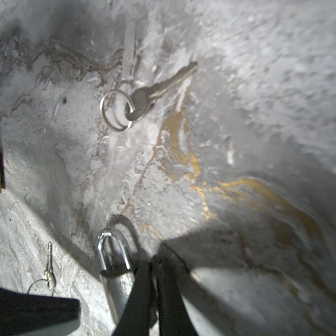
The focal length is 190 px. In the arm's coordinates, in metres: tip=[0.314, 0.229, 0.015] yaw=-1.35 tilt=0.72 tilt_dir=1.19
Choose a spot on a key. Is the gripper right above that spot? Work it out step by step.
Key: at (158, 87)
Going straight down, the gripper lands at: (159, 263)
Offset right in the picture ≈ 0.002 m
Offset up in the picture ≈ 0.085 m
Picture right, in the arm's axes = (cos(yaw), sin(yaw)) = (cos(-1.35), sin(-1.35)) = (0.219, -0.976)
Picture up, in the arm's axes = (-sin(yaw), cos(yaw)) = (0.976, 0.219)
Move = offset right × picture right + offset up × picture up = 0.002 × (0.219, -0.976) + 0.085 × (0.976, 0.219) = (0.083, 0.017) m
New position = tip + move = (0.314, 0.229) + (0.083, 0.017) = (0.397, 0.246) m
Distance to move = √(0.083² + 0.017²) = 0.085 m
Lined up (within 0.02 m)? 0.085 ≥ 0.02, so no
